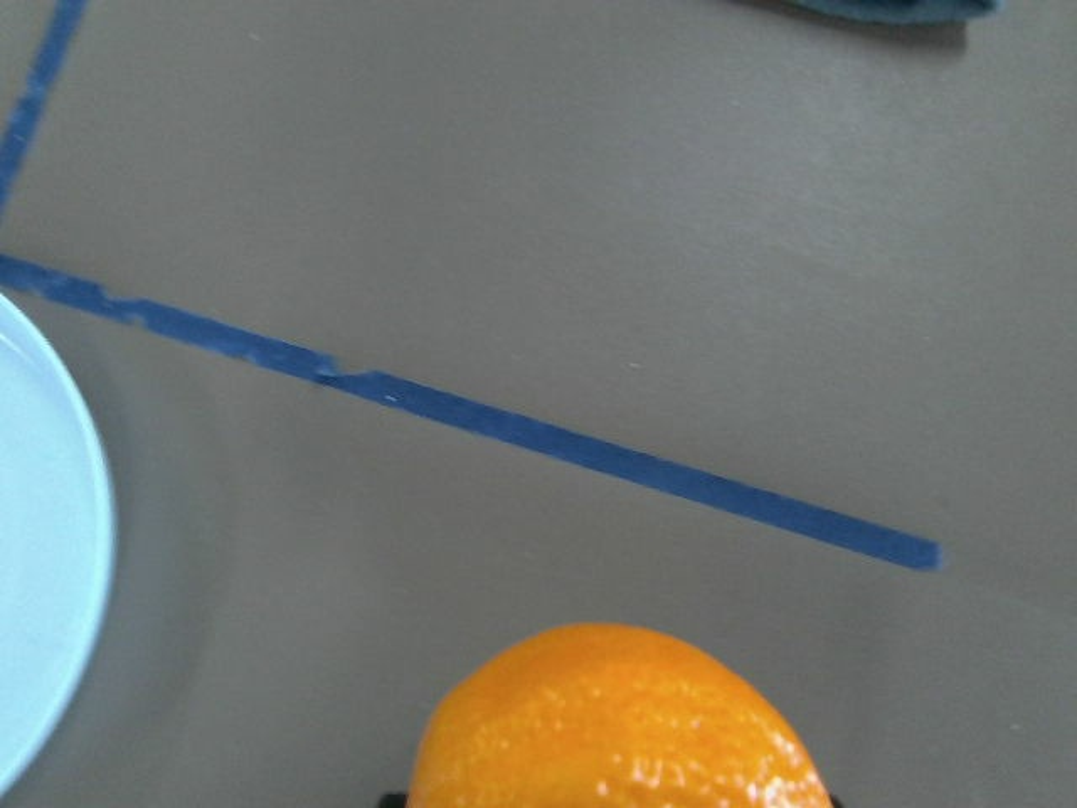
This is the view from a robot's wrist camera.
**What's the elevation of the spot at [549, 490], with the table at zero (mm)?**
0

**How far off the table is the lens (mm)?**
245

